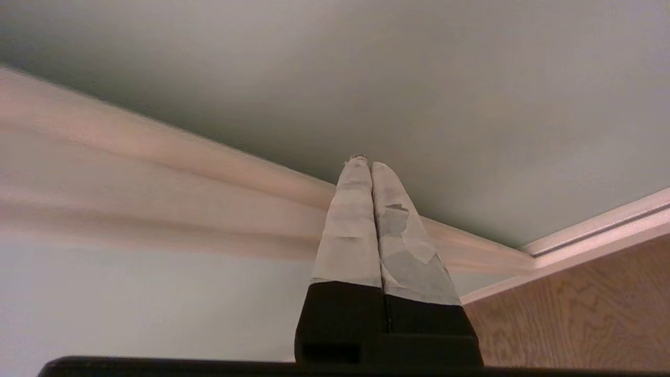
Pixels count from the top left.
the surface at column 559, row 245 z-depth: 22.7 inches
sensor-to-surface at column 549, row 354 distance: 24.1 inches
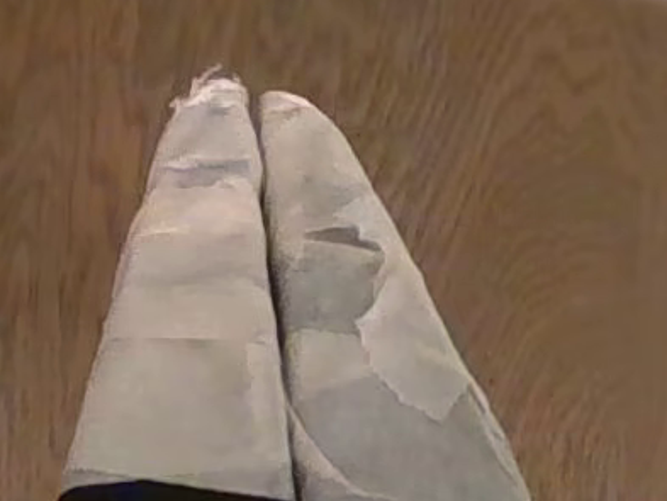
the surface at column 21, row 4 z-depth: 27.2 inches
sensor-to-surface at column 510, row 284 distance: 28.9 inches
